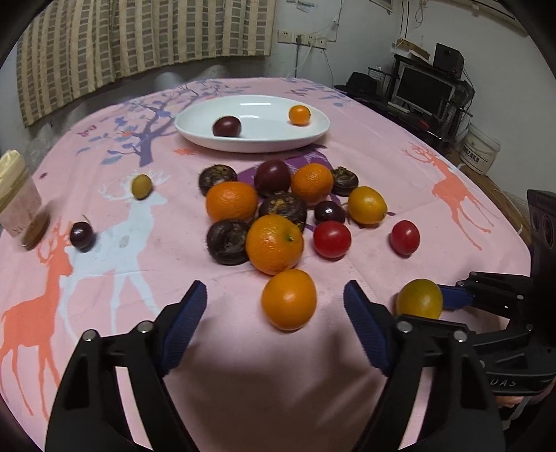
camera depth of point (301, 355) (centimetres): 12.0
viewer distance to point (210, 185) (centimetres): 20.7
range point (421, 113) to point (101, 138) (centimetres): 167.6
distance between point (210, 185) and point (292, 156) (centimetres): 12.4
point (292, 156) distance from viewpoint (centimetres): 27.5
dist point (361, 82) to point (301, 355) (centimetres): 141.0
distance camera to point (426, 83) (centimetres): 90.4
point (421, 113) z-depth (centimetres): 105.6
